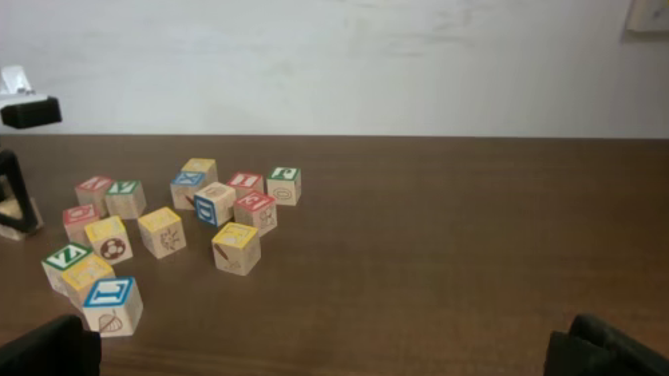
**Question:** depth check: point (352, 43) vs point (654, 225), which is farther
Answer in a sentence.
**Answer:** Point (352, 43) is further.

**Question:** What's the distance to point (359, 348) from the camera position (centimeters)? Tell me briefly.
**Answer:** Around 30.3 centimeters.

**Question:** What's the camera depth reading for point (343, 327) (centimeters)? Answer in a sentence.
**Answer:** That's 32.0 centimeters.

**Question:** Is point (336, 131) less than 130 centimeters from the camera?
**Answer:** yep

